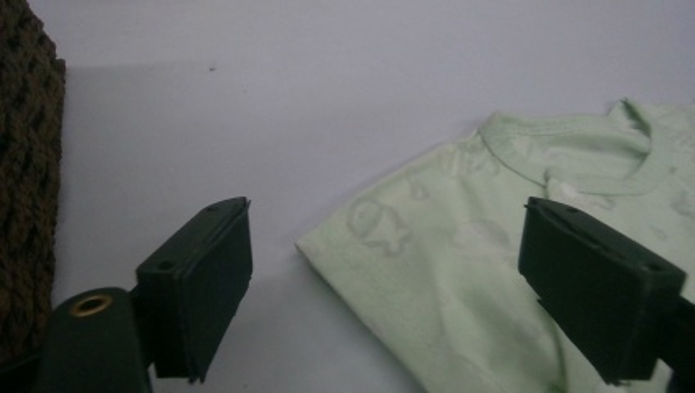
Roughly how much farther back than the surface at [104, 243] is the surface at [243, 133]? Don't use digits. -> Four centimetres
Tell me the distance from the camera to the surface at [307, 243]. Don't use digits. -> Fourteen centimetres
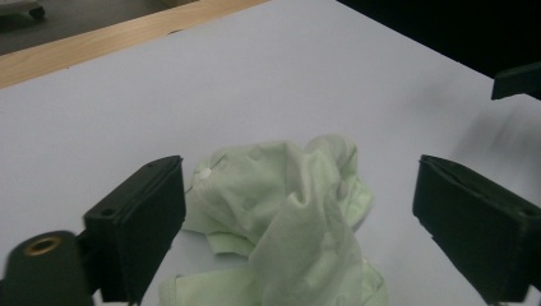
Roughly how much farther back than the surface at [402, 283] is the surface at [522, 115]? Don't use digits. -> Thirteen centimetres
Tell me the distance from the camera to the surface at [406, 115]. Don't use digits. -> Thirty centimetres
